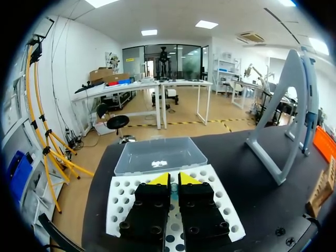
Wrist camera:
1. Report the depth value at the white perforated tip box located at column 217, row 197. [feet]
Around 0.3 ft.
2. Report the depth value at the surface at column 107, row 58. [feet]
Around 8.8 ft.
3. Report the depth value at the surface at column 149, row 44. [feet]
Around 13.2 ft.
